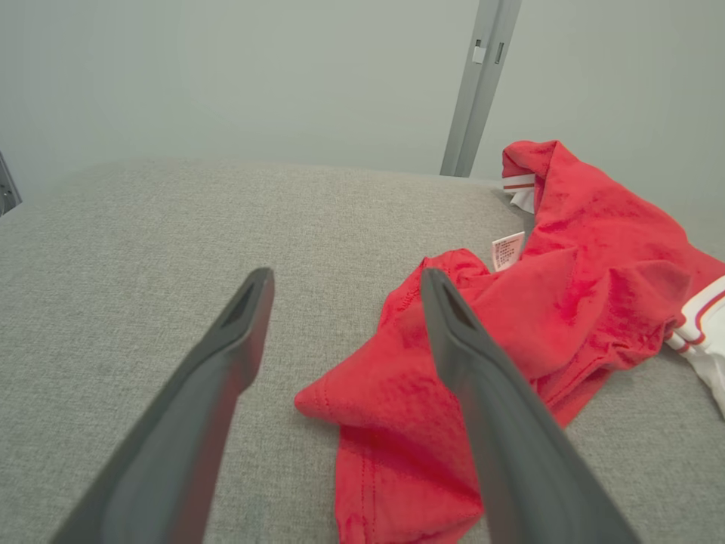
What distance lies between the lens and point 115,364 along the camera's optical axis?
196 mm

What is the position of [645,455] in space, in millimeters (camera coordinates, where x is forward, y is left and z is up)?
(198, -146, -95)

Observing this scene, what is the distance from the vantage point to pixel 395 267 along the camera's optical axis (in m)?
0.287

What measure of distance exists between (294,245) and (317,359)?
11.2cm

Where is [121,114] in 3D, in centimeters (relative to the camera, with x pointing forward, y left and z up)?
(69.0, 48.4, 31.8)

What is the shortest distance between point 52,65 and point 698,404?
39.55 inches

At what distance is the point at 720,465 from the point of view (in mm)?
199

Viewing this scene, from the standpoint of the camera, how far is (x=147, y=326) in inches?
8.56

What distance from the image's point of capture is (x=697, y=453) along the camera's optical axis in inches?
7.97

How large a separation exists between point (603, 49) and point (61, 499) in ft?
2.965

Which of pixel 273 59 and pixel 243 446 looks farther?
pixel 273 59

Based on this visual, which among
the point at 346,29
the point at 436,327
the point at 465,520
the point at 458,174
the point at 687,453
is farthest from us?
the point at 458,174

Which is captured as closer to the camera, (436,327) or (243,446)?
(436,327)

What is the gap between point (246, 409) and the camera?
0.188 m

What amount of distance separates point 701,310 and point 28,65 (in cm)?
103.2

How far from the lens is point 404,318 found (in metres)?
0.189

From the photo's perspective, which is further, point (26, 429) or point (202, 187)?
point (202, 187)

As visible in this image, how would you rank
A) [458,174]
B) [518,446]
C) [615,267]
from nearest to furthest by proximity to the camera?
[518,446] → [615,267] → [458,174]

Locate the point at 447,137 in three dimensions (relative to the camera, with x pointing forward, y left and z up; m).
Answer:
(0.739, -0.168, 0.269)

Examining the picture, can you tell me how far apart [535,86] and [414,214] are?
1.710 ft

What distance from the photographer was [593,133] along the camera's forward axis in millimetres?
750

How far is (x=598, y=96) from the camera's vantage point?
706 mm

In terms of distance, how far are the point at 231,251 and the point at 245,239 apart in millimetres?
20
